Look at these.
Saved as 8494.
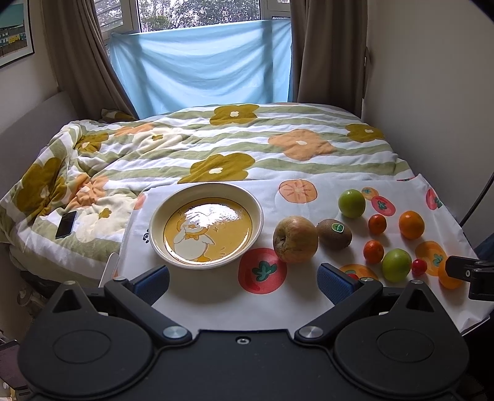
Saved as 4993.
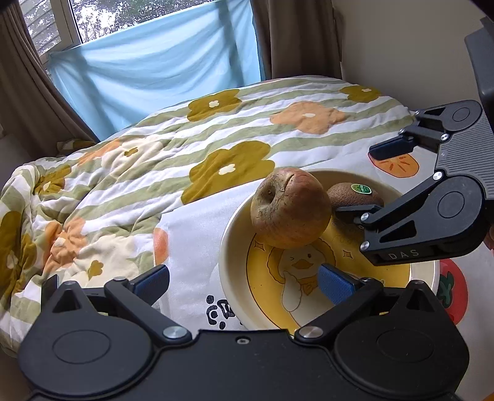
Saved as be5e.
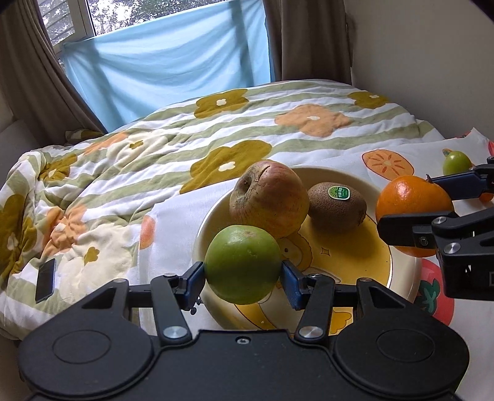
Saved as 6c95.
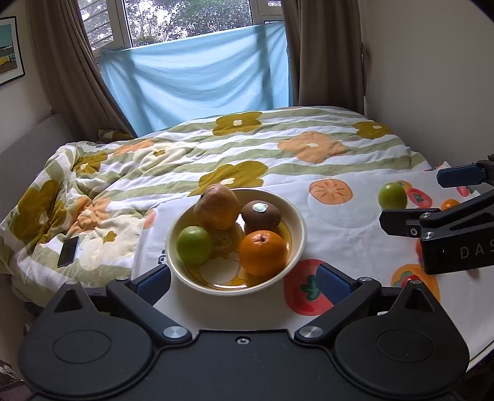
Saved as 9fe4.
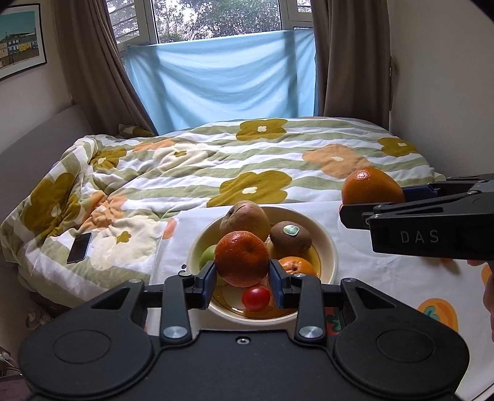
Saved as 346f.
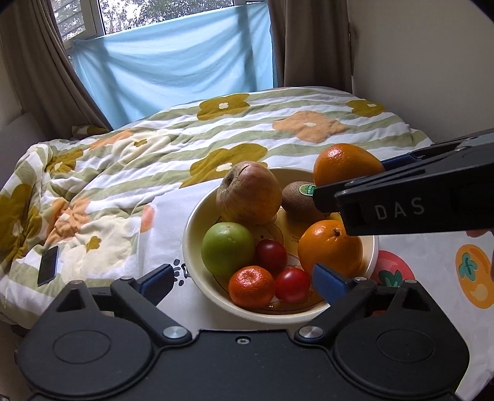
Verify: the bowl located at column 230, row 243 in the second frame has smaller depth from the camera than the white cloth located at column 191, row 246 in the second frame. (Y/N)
Y

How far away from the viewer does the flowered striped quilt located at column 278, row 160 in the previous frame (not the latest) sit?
It's roughly 88.9 cm from the lens.

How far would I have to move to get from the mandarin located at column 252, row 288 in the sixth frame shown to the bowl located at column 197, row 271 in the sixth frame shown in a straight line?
Around 5.4 cm, point to point.

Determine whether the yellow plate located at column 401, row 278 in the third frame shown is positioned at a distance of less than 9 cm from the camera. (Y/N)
N

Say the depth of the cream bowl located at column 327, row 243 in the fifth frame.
29.8 cm or so.

